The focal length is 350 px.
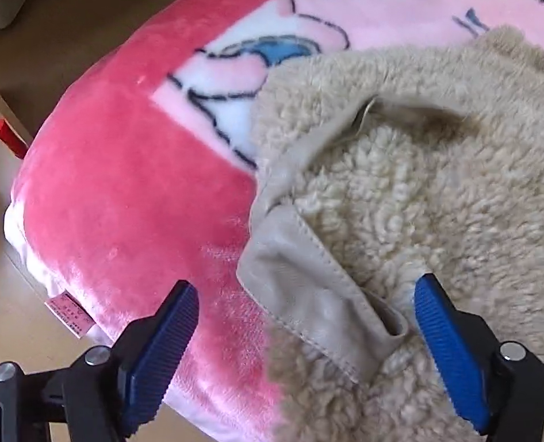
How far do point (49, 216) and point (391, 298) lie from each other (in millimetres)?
246

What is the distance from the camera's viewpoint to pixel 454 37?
0.325m

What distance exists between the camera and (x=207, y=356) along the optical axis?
8.85 inches

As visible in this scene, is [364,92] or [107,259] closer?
[364,92]

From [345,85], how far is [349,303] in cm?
11.8

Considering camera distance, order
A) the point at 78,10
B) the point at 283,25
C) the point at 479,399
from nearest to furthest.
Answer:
1. the point at 479,399
2. the point at 283,25
3. the point at 78,10

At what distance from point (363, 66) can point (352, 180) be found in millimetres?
82

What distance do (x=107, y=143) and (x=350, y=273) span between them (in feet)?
0.648

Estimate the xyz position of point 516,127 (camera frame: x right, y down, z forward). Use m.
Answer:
(0.149, -0.056, 0.175)

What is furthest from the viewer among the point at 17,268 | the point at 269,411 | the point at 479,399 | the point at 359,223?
the point at 17,268

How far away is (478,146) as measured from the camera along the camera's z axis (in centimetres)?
17.0

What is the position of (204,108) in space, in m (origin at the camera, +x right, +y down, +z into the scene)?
(-0.052, -0.083, 0.254)

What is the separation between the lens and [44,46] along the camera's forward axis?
2.631 ft

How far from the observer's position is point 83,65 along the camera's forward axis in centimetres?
81.7

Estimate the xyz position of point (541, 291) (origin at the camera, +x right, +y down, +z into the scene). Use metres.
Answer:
(0.142, 0.041, 0.147)

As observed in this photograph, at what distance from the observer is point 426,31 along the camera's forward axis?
12.47 inches

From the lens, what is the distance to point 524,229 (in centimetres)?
15.7

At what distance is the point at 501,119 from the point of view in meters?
0.177

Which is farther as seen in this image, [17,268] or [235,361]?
[17,268]

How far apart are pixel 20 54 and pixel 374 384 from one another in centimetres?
116.9

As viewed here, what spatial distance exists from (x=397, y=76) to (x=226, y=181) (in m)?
0.131

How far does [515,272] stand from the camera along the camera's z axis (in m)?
0.150
